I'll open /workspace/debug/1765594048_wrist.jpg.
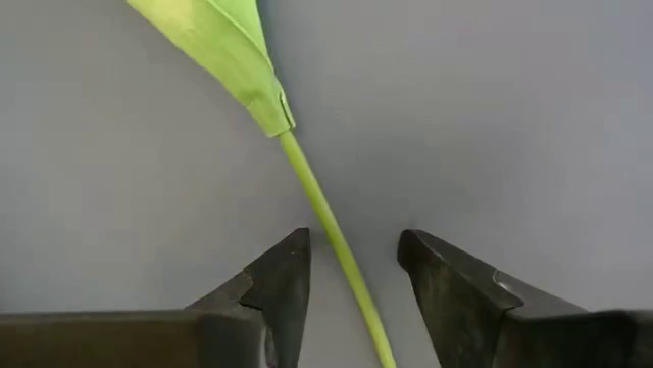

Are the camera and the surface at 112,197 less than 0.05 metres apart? Nope
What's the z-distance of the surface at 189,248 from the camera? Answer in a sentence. Relative to the camera, the surface at 189,248 sits at a depth of 0.12 metres.
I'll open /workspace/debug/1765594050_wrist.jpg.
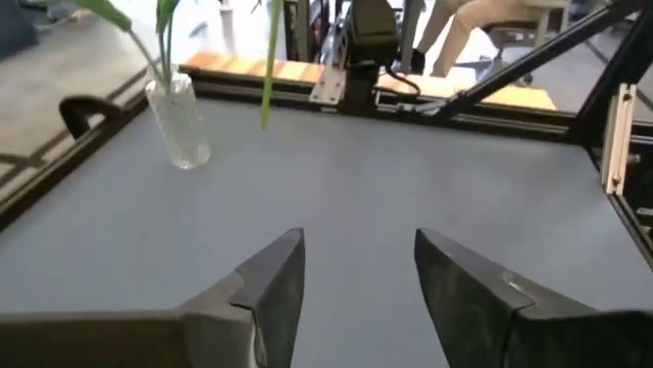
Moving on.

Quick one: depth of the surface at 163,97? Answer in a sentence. From the viewpoint of this photo, the surface at 163,97 is 0.39 metres away.
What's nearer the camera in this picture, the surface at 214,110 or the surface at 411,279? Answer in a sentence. Between the surface at 411,279 and the surface at 214,110, the nearer to the camera turns out to be the surface at 411,279.
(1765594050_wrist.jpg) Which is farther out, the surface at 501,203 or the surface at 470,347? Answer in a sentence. Between the surface at 501,203 and the surface at 470,347, the more distant from the lens is the surface at 501,203.
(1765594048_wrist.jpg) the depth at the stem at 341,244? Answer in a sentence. The estimated depth of the stem at 341,244 from the camera is 0.11 metres.
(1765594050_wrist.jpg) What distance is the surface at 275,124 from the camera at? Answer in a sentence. The picture puts the surface at 275,124 at a depth of 0.55 metres.
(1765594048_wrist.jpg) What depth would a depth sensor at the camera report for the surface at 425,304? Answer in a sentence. The distance between the lens and the surface at 425,304 is 0.09 metres.
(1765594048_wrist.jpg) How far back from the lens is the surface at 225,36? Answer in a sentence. The z-distance from the camera to the surface at 225,36 is 0.09 metres.
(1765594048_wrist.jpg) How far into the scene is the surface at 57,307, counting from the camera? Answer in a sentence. From where the picture was taken, the surface at 57,307 is about 0.13 metres away.
